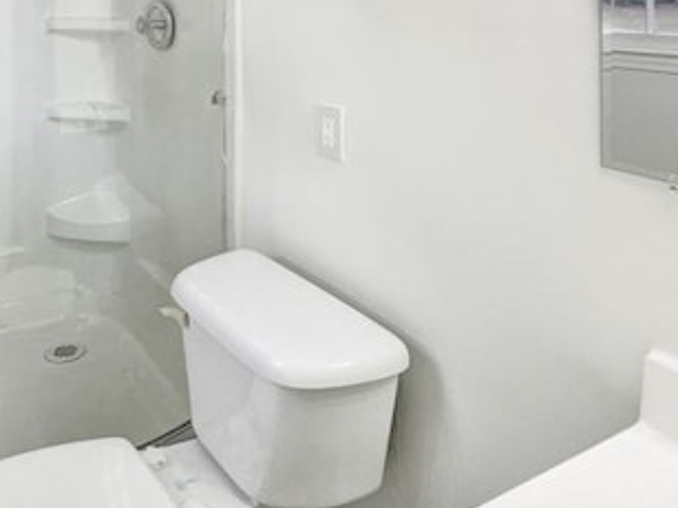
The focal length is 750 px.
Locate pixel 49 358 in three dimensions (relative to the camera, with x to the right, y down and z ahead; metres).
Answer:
(-0.75, 0.27, 1.91)

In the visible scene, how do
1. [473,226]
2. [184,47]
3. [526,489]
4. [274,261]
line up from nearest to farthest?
[526,489], [473,226], [274,261], [184,47]

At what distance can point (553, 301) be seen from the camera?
105cm

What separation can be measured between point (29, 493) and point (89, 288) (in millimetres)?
822

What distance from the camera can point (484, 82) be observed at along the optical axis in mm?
1114

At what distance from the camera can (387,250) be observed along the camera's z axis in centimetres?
134

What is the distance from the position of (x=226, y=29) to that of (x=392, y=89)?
0.70 m

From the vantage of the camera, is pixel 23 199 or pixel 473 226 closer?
pixel 473 226

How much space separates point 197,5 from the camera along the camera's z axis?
1880 millimetres

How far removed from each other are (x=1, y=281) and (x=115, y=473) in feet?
2.82

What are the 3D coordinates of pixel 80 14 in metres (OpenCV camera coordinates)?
(-0.68, -0.62, 2.00)

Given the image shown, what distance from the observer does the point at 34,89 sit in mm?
2013

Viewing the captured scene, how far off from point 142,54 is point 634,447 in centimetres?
160

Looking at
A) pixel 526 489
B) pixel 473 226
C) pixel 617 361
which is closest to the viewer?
pixel 526 489

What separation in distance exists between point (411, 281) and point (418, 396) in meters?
0.21

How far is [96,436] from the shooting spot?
183 cm

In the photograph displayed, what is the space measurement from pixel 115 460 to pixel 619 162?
96cm

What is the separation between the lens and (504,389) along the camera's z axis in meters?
1.14

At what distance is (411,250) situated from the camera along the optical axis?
1.29 m

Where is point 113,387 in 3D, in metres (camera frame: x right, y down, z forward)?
(-0.58, 0.35, 1.90)

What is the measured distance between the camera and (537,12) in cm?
102

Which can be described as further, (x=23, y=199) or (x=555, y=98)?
(x=23, y=199)

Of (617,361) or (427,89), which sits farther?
(427,89)
